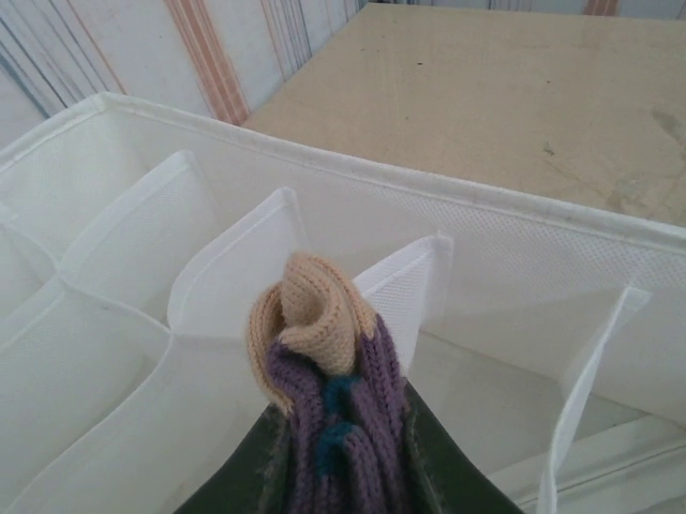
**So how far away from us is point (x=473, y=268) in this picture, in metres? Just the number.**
0.148

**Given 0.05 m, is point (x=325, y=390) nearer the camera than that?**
no

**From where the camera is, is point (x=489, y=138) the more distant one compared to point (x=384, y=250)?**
yes

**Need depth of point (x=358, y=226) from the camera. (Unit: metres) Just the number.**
0.165

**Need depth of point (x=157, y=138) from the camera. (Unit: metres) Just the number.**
0.214

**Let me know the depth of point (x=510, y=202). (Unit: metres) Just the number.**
0.128

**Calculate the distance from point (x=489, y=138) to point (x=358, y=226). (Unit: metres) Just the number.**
0.196

